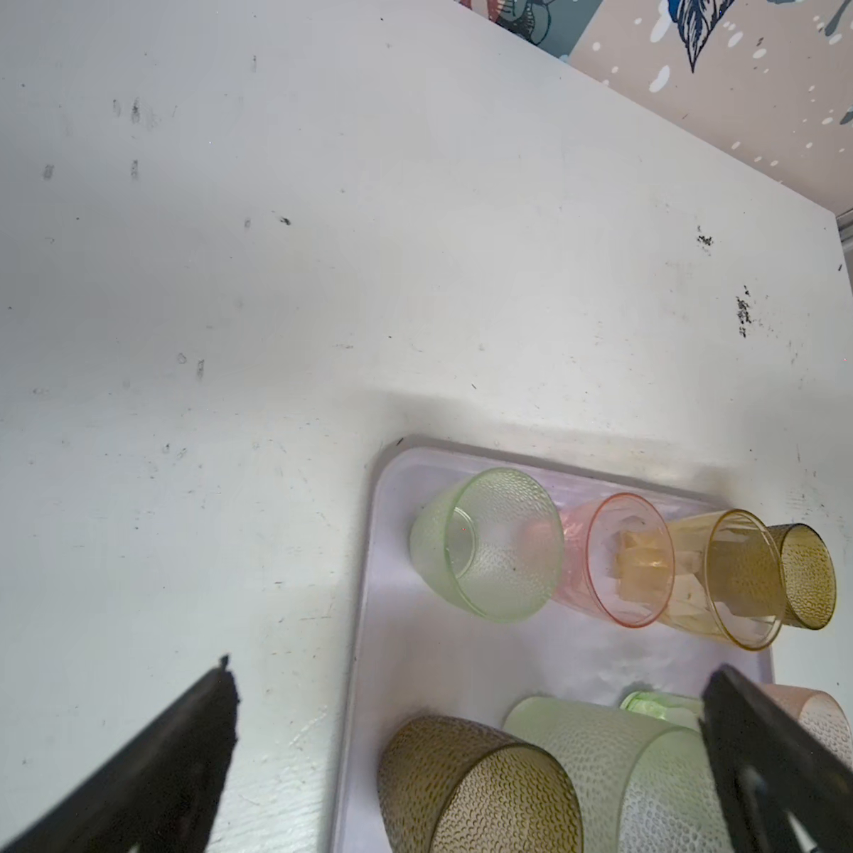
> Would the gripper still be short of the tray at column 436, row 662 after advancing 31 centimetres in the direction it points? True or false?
False
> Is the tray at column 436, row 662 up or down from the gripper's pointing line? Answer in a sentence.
For pointing at the tray at column 436, row 662, the required vertical shift in the tool frame is down.
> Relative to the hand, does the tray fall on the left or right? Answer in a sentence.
Relative to the gripper, the tray is on the left.
